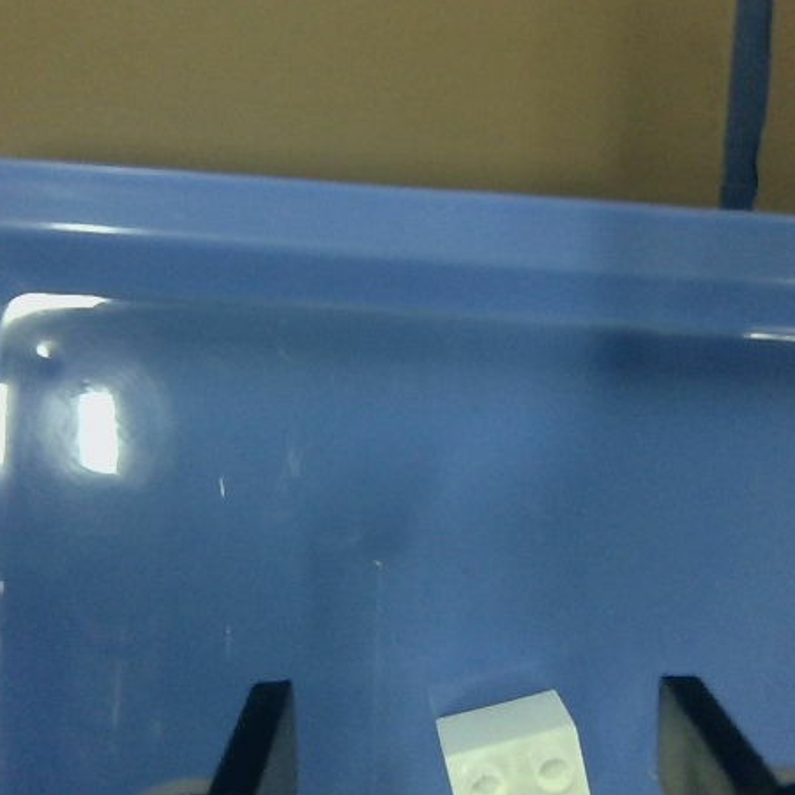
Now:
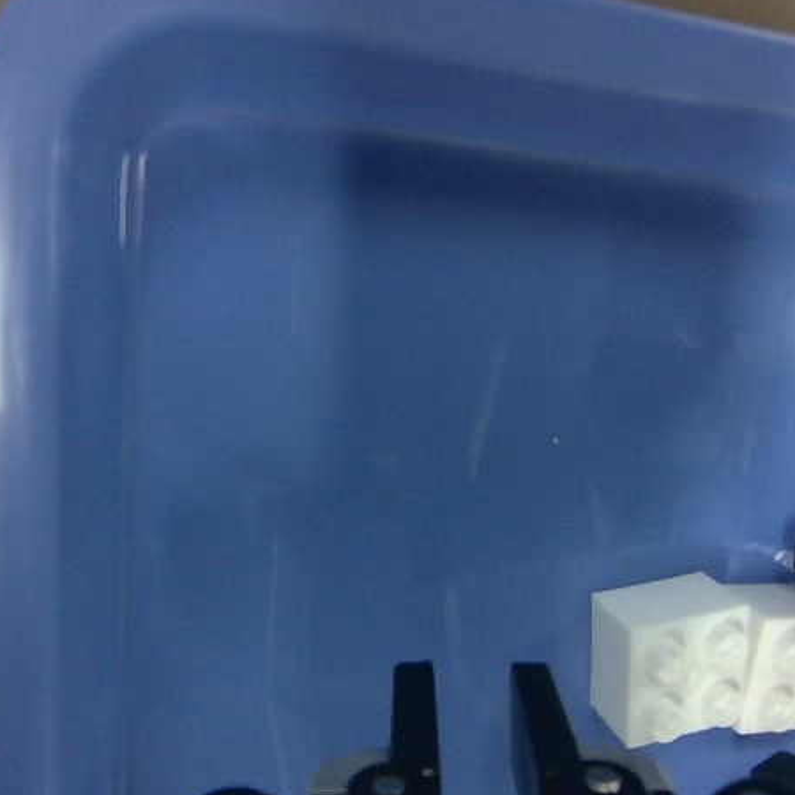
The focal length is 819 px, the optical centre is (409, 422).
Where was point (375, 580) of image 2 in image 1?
[213, 691]
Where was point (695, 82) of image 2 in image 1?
[410, 242]
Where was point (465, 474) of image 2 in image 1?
[293, 593]
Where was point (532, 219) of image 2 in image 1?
[337, 362]
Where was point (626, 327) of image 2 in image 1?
[443, 455]
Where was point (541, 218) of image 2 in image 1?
[345, 360]
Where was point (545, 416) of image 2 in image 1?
[368, 539]
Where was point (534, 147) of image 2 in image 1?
[327, 301]
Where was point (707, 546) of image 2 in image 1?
[563, 673]
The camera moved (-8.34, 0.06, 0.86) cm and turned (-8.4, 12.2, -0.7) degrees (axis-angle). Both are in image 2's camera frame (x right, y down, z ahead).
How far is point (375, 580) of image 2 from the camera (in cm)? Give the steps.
Match in image 1: (213, 691)
Lens distortion: small
Corrected for the turn = (213, 691) rotated by (8.4, -12.2, 0.7) degrees = (24, 575)
Shift in x = 24 - 375 = -351 px
Pixels from centre = 24 - 409 = -385 px
Depth = (focal length · move right - pixels from centre · move ahead) / shift = (819 · (-8.34) - (-385) · 0.86) / (-351) = (-6830.46 - (-331.1)) / (-351) = -6499.36 / (-351) = 18.5 cm
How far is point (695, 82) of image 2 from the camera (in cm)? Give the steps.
Match in image 1: (410, 242)
Lens distortion: small
Corrected for the turn = (410, 242) rotated by (8.4, -12.2, 0.7) degrees = (232, 104)
Shift in x = 232 - 695 = -463 px
Pixels from centre = 232 - 409 = -177 px
Depth = (focal length · move right - pixels from centre · move ahead) / shift = (819 · (-8.34) - (-177) · 0.86) / (-463) = (-6830.46 - (-152.22)) / (-463) = -6678.24 / (-463) = 14.4 cm
